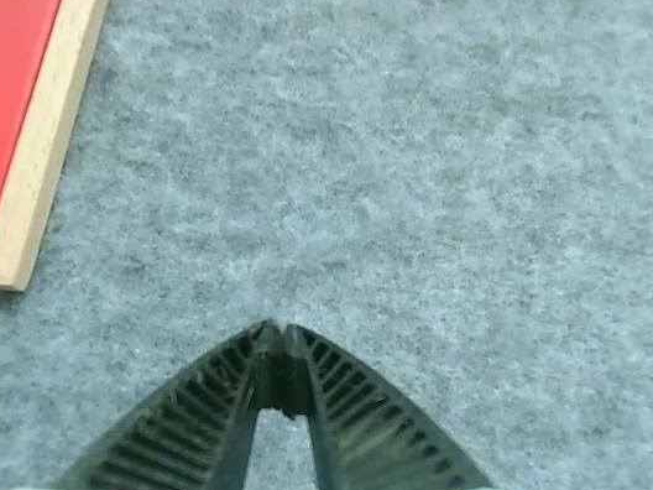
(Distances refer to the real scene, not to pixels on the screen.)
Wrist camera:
measured distance point (575, 234) to point (416, 155) - 51 millimeters.
point (575, 234) depth (from camera) - 161 millimeters.
sensor-to-point (3, 35) distance - 157 millimeters.
distance from point (3, 35) to the tray located at (45, 133) - 34 millimeters.
Euclidean distance point (548, 58) to point (626, 348) - 91 millimeters.
depth to the tray located at (45, 133) - 151 millimeters.
point (626, 348) depth value - 152 millimeters.
farther from viewpoint point (548, 58) vs point (506, 434) - Point (548, 58).
